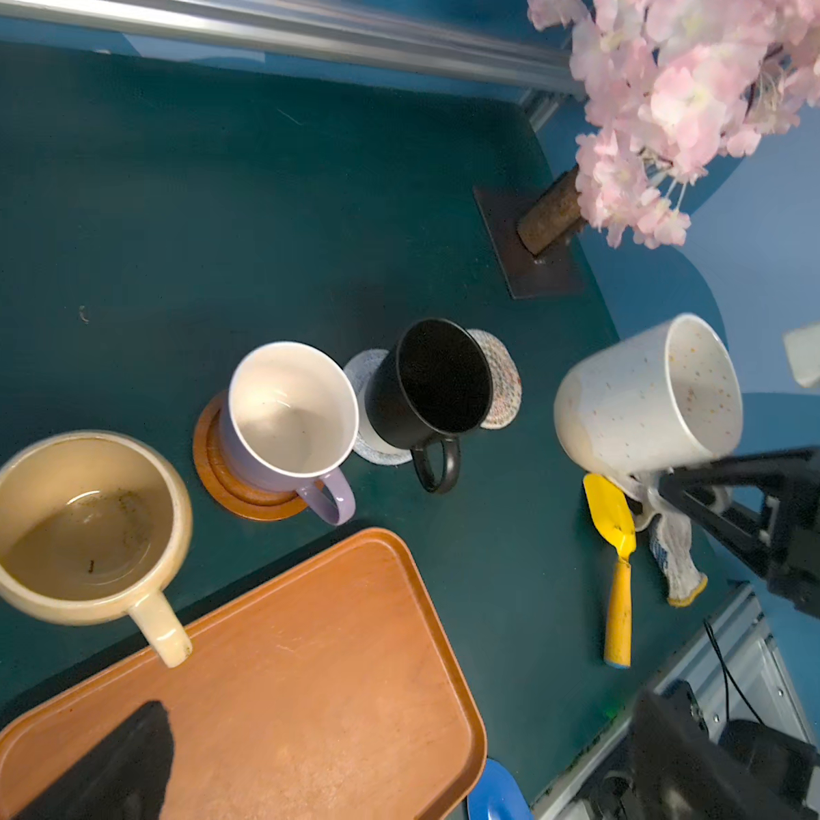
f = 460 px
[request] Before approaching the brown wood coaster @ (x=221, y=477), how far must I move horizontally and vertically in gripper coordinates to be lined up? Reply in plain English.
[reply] The in-plane displacement from the gripper axis to the brown wood coaster @ (x=221, y=477) amounts to 13.5 centimeters left and 9.9 centimeters down.
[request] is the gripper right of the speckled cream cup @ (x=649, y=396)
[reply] no
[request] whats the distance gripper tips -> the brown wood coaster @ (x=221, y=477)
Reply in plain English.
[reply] The brown wood coaster @ (x=221, y=477) is located 28.3 centimeters from the end effector's fingertips.
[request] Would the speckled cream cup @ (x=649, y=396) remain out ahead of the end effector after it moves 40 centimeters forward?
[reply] no
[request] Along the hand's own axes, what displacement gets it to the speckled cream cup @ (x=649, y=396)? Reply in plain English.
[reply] Measured from the fingertips in the end effector's frame, the speckled cream cup @ (x=649, y=396) lies 15.2 centimeters right, 2.3 centimeters down and 19.5 centimeters forward.
